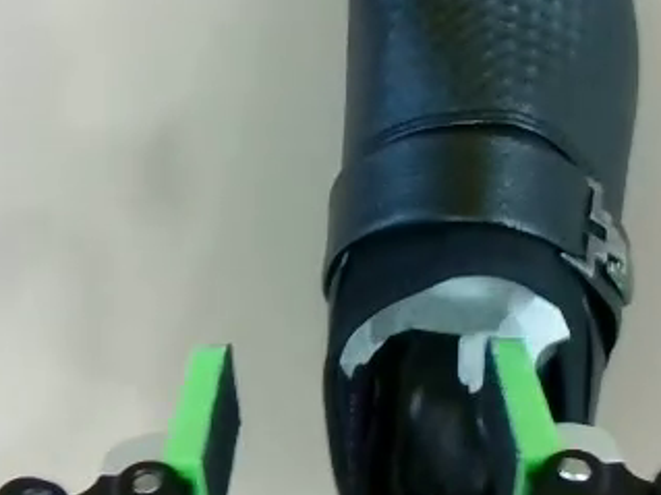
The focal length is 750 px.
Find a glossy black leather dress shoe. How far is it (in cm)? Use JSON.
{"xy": [490, 75], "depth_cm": 17.3}
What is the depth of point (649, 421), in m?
0.24
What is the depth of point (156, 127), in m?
0.27
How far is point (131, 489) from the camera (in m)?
0.10
